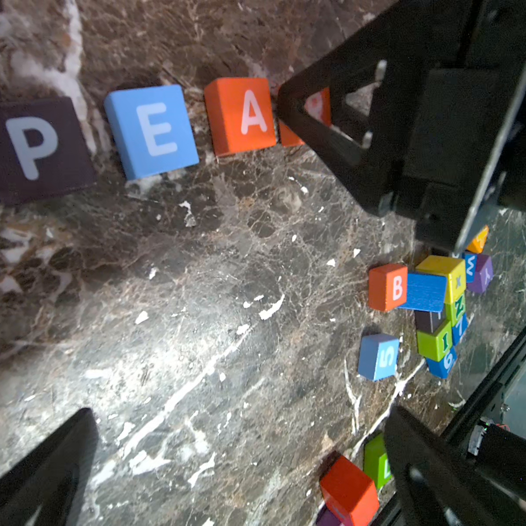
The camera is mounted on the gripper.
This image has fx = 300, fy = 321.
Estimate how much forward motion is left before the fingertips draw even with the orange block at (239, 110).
around 9.0 centimetres
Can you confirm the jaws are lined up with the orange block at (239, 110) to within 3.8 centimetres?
no
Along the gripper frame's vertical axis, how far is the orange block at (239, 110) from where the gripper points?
8.3 centimetres up
